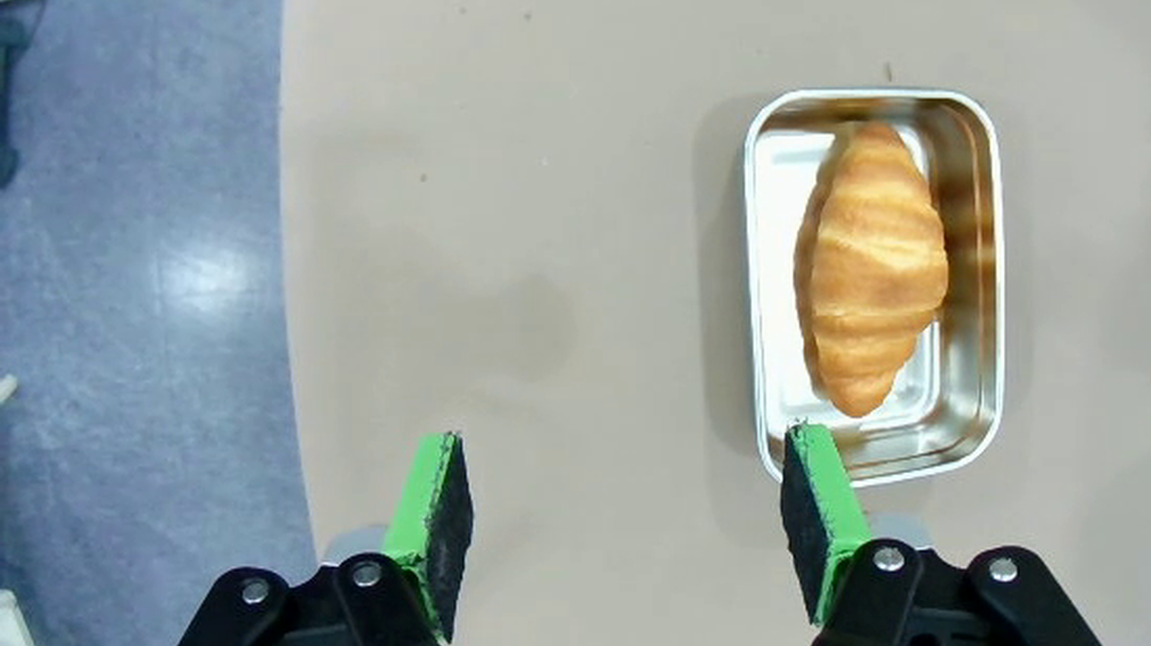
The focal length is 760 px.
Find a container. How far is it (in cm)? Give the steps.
Position in the image: (936, 421)
Edges: (869, 90), (882, 483)
Size in the image = √((882 - 869)² + (483 - 90)²) = 393 px
True size ≈ 19.8 cm
Depth = focal length · true size / size in the image = 760 · 19.8 / 393 = 38.3 cm
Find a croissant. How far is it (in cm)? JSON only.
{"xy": [871, 264], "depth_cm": 34.6}
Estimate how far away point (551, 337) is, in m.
0.374
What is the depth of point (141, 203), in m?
1.124
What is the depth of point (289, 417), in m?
1.183
